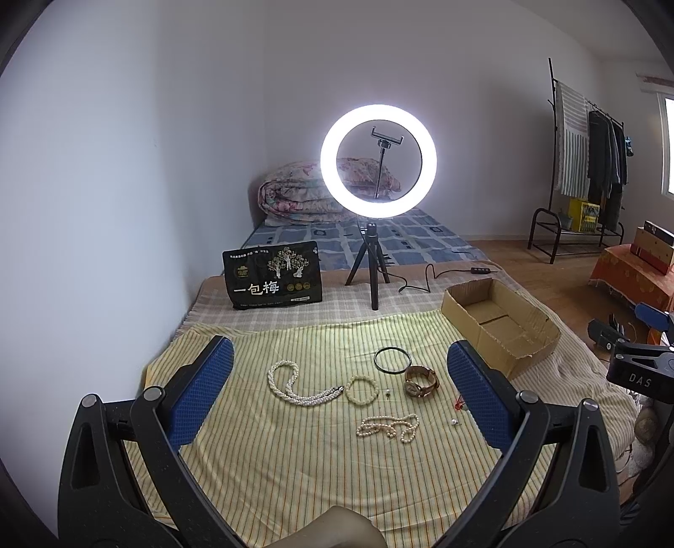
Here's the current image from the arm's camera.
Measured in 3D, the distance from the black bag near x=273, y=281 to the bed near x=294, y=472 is 43.7 centimeters.
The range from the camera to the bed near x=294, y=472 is 25.9 centimeters.
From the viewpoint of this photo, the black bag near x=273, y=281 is 61.4 centimeters away.
